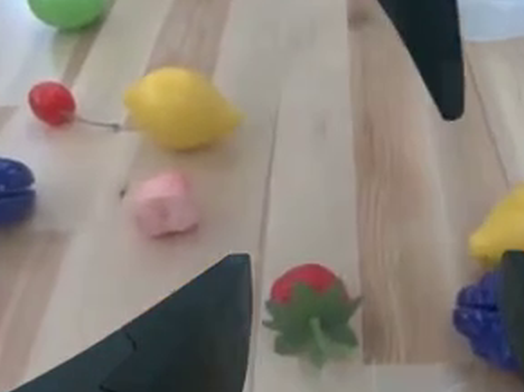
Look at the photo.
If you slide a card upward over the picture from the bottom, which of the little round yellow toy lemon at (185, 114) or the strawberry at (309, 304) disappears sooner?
the strawberry
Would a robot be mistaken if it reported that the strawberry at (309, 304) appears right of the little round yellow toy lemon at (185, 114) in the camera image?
no
